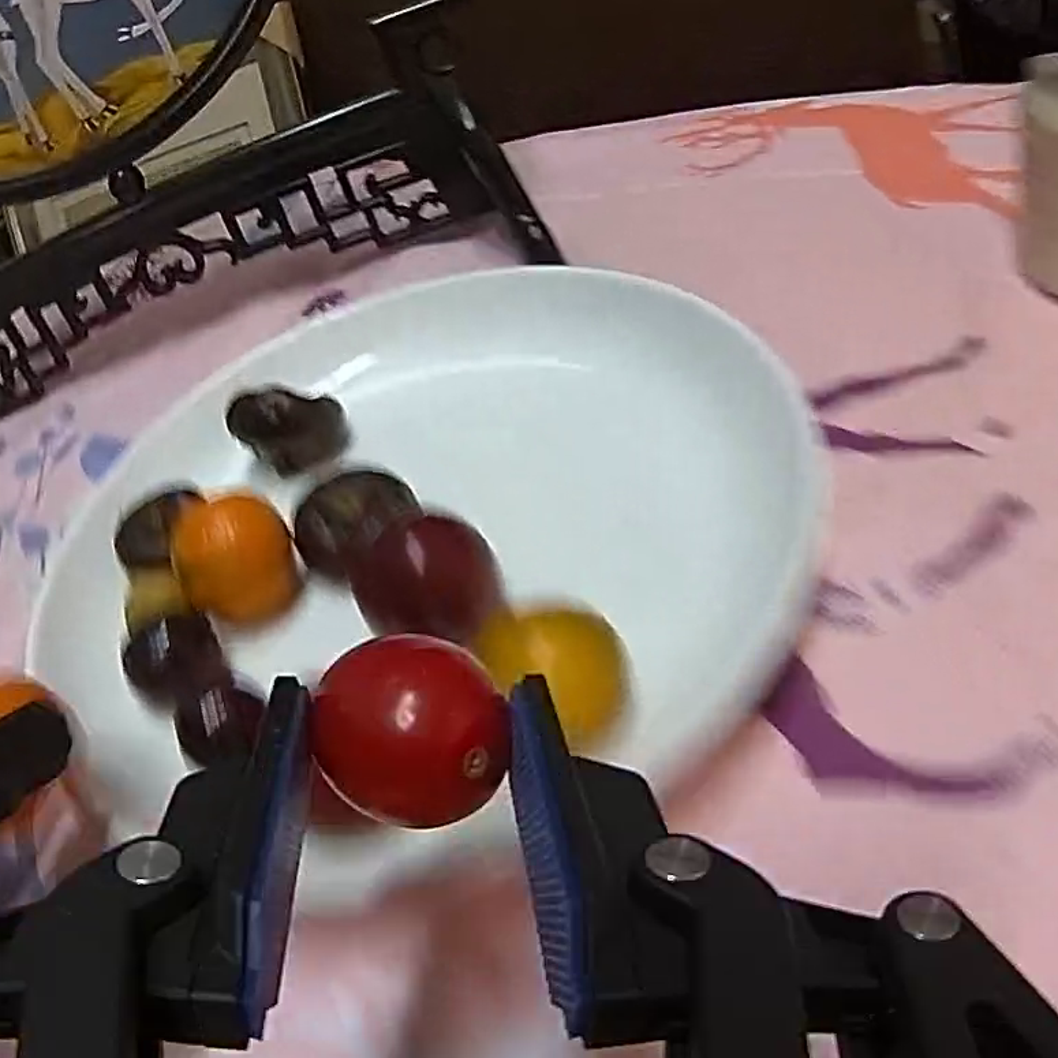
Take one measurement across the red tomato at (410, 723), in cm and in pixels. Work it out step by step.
True size ≈ 2.9 cm
Opposite edges: (410, 635), (410, 826)
Size in pixels = 826 - 635 = 191 px
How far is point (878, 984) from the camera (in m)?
0.061
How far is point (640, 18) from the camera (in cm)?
91.4
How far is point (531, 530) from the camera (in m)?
0.265
